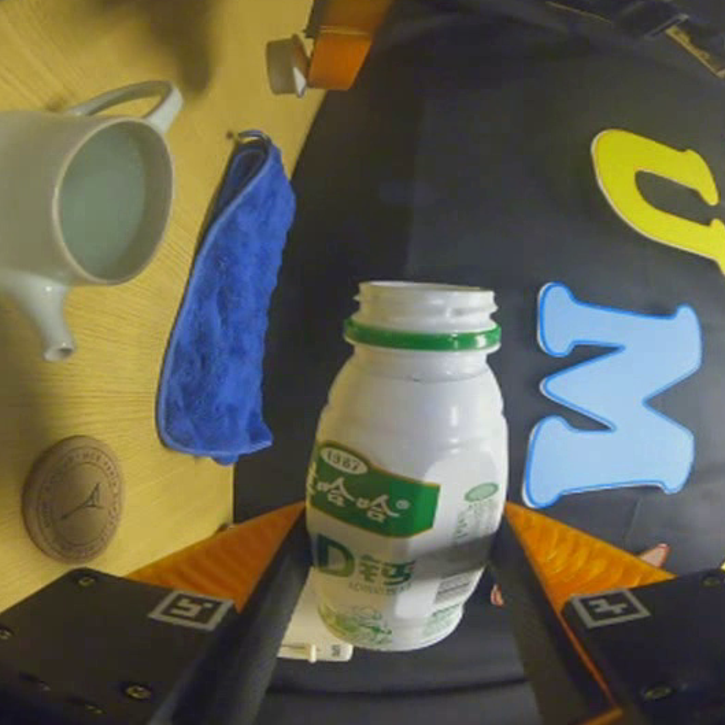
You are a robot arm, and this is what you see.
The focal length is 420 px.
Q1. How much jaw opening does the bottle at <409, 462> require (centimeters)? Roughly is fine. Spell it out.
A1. Five centimetres.

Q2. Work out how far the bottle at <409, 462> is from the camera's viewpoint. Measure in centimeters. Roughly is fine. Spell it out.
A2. Ten centimetres.

